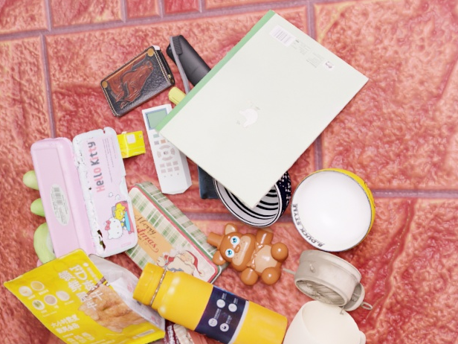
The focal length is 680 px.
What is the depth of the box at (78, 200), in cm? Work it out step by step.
Edge pixels: (79, 133), (104, 257)
True size ≈ 19.7 cm
Size in the image = √((104 − 79)² + (257 − 133)²) = 126 px
Depth = focal length × true size ÷ size in the image = 680 × 19.7 ÷ 126 = 106.3 cm
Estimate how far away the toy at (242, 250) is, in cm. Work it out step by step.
Edge pixels: (213, 255), (288, 255)
True size ≈ 11.5 cm
Size in the image = 288 − 213 = 75 px
Depth = focal length × true size ÷ size in the image = 680 × 11.5 ÷ 75 = 104.3 cm
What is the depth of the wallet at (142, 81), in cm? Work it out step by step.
Edge pixels: (106, 98), (167, 62)
True size ≈ 11.7 cm
Size in the image = √((167 − 106)² + (98 − 62)²) = 71 px
Depth = focal length × true size ÷ size in the image = 680 × 11.7 ÷ 71 = 112.1 cm
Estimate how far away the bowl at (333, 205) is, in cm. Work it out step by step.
Edge pixels: (290, 210), (375, 210)
True size ≈ 12.0 cm
Size in the image = 375 − 290 = 85 px
Depth = focal length × true size ÷ size in the image = 680 × 12.0 ÷ 85 = 96.0 cm
